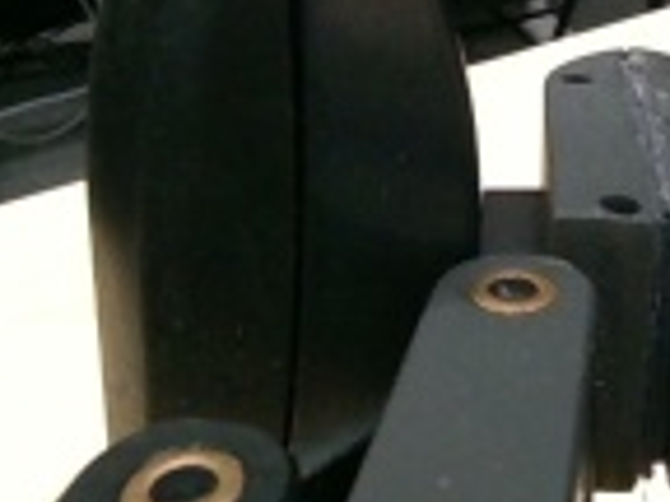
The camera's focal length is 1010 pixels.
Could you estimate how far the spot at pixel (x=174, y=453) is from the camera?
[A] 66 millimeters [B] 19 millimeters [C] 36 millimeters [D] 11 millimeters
[A]
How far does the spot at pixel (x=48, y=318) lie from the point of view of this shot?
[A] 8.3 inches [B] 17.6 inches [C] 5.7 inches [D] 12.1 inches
[B]
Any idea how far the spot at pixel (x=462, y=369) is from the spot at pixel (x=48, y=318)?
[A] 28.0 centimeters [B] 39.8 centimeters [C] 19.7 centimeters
[B]
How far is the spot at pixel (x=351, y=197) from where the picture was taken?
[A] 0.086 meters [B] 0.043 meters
[A]
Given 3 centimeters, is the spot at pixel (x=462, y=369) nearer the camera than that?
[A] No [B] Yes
[A]
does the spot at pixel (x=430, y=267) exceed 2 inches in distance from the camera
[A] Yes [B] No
[A]
